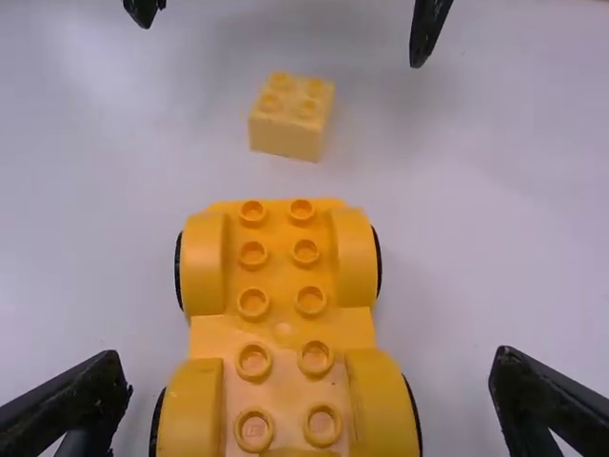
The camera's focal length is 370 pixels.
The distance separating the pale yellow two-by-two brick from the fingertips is 108 mm.
